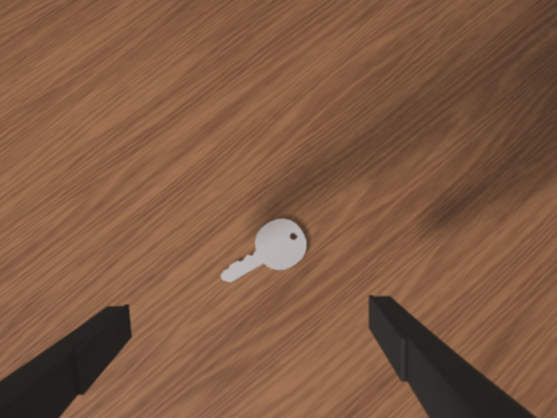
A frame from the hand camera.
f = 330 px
(1) Looking at this photo, what's the depth of the point at (364, 266)?
A: 0.369 m
B: 0.169 m
C: 0.804 m
Solution: B
(2) Estimate the camera's range to the key near (271, 250).
A: 0.095 m
B: 0.052 m
C: 0.028 m
D: 0.172 m
Solution: D
(3) Estimate depth: the point at (276, 178).
A: 0.087 m
B: 0.186 m
Solution: B
